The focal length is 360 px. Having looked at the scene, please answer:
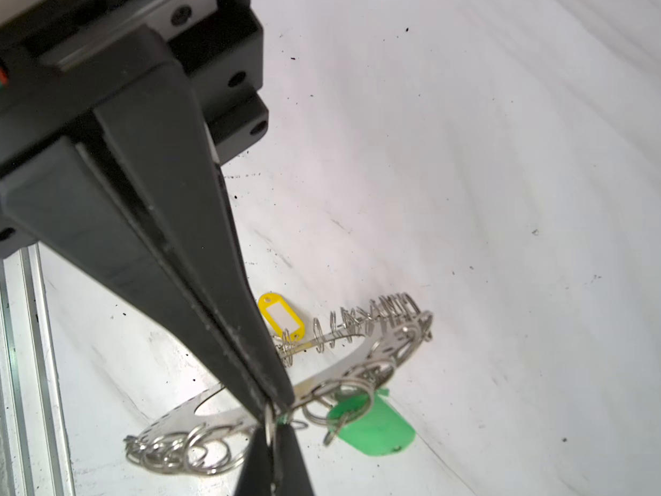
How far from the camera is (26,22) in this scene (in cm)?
6.1

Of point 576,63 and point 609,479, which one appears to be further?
point 576,63

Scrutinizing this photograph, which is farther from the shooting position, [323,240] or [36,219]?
[323,240]

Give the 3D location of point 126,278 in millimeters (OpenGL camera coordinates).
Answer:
(-44, -6, -72)

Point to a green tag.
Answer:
[372,423]

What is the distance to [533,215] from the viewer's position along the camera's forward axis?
1.005 feet

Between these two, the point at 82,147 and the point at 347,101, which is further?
the point at 347,101

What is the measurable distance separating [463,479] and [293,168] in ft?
0.85

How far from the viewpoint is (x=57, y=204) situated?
0.210 feet

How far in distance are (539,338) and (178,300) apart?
292 mm

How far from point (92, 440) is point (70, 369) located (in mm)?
63

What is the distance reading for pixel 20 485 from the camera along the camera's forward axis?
0.28m

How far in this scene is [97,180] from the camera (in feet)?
0.22

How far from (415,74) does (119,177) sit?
29.8 cm

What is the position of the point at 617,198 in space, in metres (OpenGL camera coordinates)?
(0.208, 0.035, -0.307)

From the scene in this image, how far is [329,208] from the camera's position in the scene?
30.7cm

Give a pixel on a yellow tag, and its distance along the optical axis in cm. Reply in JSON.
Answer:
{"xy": [283, 320], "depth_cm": 29.7}

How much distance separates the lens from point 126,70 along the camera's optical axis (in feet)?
0.22

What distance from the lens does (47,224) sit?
0.06 m
